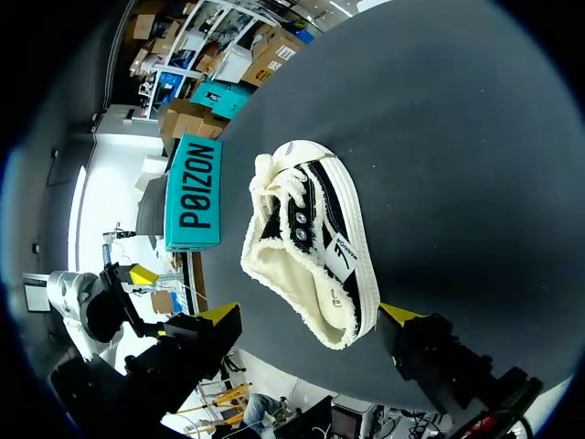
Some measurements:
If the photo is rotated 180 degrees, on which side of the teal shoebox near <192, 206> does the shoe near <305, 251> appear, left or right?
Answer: left
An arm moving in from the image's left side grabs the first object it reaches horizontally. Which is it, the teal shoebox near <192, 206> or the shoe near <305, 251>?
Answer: the teal shoebox
